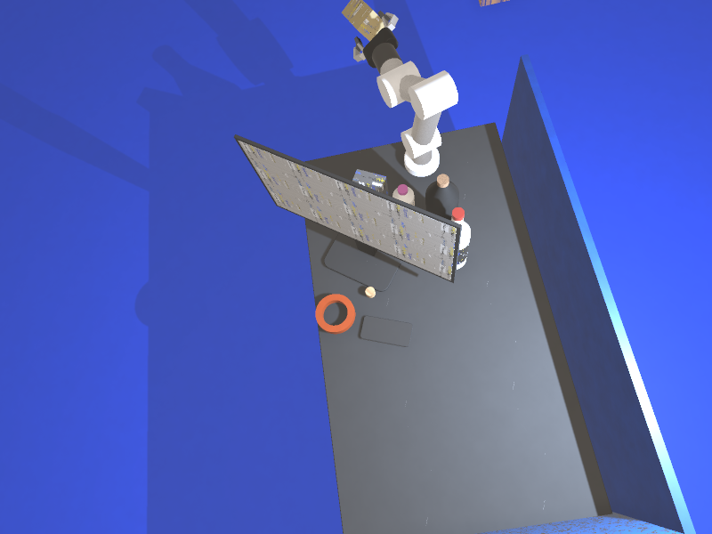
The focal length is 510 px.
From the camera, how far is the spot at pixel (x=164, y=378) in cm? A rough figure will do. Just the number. 228
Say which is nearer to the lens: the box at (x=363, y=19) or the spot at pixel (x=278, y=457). box at (x=363, y=19)
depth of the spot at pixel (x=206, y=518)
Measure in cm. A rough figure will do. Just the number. 205
